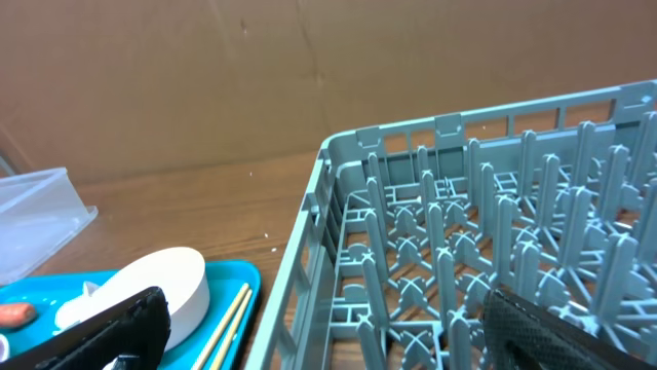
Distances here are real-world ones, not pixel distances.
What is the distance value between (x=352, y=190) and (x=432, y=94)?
24.3 centimetres

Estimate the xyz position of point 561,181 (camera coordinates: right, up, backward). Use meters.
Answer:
(0.272, 0.002, -0.382)

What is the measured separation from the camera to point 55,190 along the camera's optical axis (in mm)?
562

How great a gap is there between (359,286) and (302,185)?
0.915ft

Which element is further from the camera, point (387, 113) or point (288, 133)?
point (288, 133)

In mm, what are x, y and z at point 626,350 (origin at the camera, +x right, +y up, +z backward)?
(207, -115, -227)

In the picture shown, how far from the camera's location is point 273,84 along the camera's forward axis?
600 mm

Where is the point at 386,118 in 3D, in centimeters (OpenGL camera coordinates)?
(10.9, 11.5, -59.5)

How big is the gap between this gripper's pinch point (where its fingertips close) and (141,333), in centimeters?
4.7

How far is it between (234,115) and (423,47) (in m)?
0.363

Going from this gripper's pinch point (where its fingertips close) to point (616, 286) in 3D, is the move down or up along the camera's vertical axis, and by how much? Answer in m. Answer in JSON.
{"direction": "down", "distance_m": 0.032}

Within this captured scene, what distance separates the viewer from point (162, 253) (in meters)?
0.383

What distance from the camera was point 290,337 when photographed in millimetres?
215

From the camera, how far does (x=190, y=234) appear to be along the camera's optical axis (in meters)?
0.498

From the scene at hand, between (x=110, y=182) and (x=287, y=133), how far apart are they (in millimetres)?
468

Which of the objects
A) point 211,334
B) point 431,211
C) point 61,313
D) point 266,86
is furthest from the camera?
point 266,86

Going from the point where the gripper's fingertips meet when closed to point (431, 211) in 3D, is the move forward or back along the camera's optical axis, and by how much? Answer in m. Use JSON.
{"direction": "forward", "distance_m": 0.173}

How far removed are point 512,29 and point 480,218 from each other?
331 millimetres

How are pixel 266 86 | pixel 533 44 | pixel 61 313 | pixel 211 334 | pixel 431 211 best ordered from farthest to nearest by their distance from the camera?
pixel 266 86 > pixel 533 44 > pixel 61 313 > pixel 211 334 > pixel 431 211

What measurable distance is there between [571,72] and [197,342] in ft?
2.053

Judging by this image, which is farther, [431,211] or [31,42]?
[31,42]

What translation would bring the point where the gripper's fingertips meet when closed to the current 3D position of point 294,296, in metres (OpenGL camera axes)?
(-0.027, -0.064, -0.198)

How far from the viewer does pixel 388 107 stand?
585mm

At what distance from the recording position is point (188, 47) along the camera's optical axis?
0.591 m

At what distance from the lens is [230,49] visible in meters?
0.580

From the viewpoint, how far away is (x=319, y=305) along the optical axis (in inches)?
10.66

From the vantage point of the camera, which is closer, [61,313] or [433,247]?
[433,247]
